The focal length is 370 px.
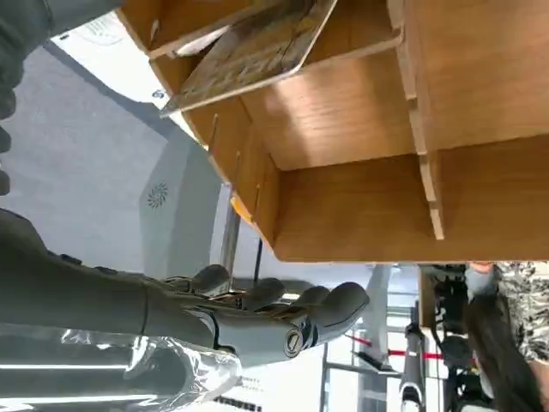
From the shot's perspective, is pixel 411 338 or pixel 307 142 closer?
pixel 307 142

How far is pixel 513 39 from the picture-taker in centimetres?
15.4

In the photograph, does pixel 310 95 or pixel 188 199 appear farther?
pixel 188 199

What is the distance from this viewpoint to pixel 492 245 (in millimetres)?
173

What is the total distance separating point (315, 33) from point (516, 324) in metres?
0.96

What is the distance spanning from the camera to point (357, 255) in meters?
0.20

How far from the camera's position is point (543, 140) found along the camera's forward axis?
7.13 inches

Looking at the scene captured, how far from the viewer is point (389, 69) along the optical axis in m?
0.18

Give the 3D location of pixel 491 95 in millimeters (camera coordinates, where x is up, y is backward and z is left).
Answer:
(50, -174, -99)

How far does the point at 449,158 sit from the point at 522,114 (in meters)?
0.04

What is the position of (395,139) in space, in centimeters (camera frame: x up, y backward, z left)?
(3.6, -20.7, -6.6)

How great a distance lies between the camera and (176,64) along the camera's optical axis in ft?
0.54

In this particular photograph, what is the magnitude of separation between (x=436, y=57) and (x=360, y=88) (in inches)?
1.45

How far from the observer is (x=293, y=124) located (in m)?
0.22

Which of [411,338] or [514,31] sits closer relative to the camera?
[514,31]

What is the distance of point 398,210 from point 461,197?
3.0 cm

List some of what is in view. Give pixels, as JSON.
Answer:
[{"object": "box", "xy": [440, 197]}, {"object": "patterned card", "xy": [251, 51]}]

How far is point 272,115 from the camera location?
0.21m
